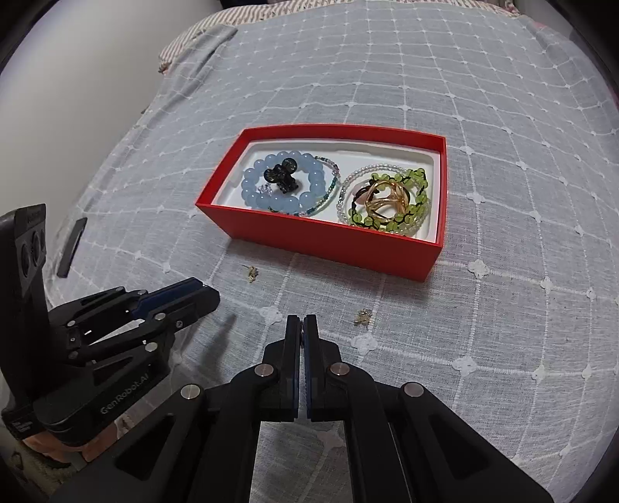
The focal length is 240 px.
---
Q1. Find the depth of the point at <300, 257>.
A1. 190 mm

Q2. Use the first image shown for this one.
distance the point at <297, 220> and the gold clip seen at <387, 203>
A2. 60 mm

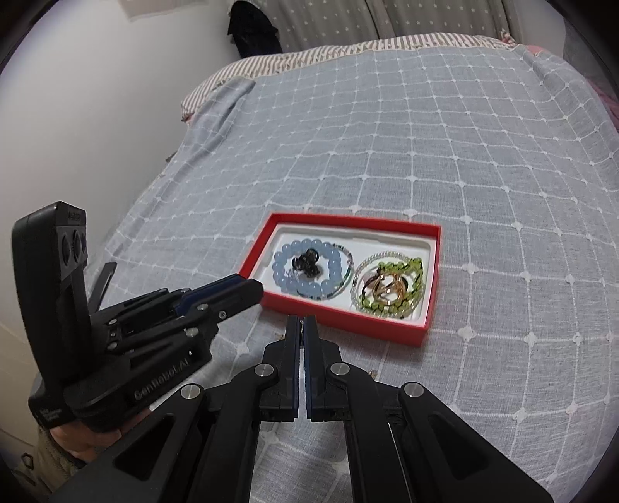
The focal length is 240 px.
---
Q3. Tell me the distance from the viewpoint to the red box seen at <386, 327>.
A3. 166 mm

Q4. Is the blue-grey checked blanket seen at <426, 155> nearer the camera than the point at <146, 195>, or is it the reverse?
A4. The blue-grey checked blanket seen at <426, 155>

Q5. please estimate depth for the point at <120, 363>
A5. 82 mm

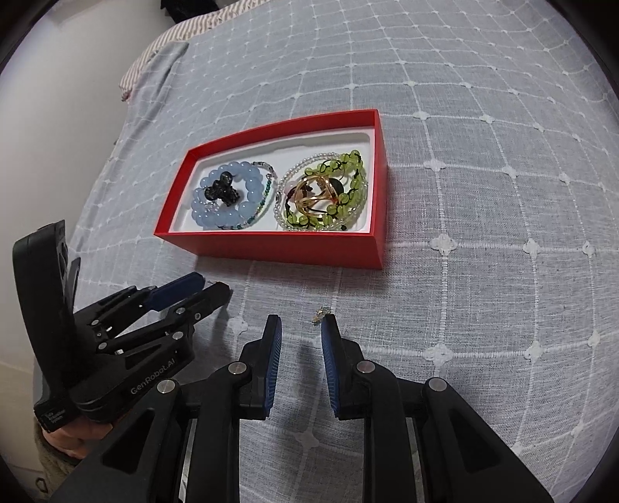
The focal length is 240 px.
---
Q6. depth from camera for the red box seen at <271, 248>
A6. 153 mm

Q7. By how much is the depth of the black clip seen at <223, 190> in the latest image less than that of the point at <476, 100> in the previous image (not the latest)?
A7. 186 mm

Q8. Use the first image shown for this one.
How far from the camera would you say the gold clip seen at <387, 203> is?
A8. 146 mm

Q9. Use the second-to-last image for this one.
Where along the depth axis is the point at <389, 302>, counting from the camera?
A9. 182 mm

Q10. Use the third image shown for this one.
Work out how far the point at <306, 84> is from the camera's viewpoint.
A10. 265 mm

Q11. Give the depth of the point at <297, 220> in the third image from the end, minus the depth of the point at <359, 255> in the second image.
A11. -76 mm

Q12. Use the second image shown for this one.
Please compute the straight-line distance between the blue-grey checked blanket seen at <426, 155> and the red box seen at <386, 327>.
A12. 307 mm

